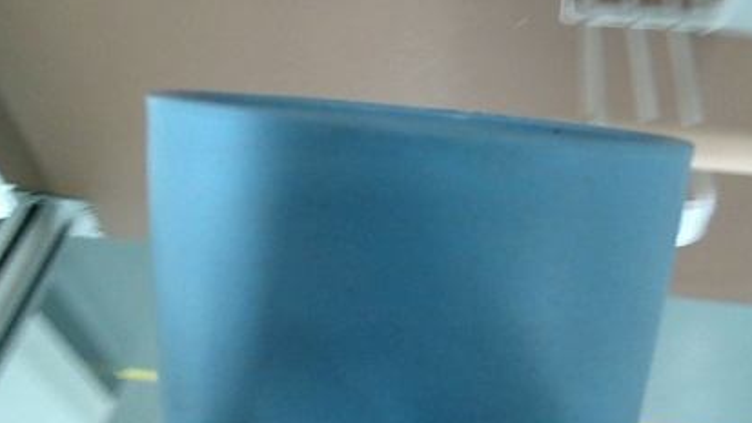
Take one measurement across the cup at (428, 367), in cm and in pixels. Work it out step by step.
True size ~ 6.9 cm
Edge pixels: (161, 367), (649, 367)
Size in pixels = 649 - 161 = 488 px
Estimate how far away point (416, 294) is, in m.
0.08
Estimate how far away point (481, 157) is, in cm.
7.9
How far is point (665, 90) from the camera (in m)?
0.42
